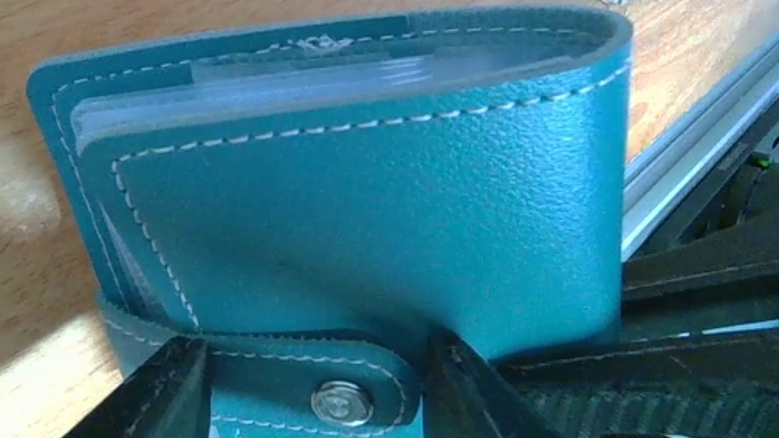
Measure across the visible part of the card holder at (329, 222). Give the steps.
Actual span ≈ 7.8 cm
Edges: (101, 292), (618, 258)
Apparent span = sqrt((618 - 101)^2 + (292 - 258)^2) = 518 px
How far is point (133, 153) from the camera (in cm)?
7.4
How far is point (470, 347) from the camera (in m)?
0.09
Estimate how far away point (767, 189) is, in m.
0.31
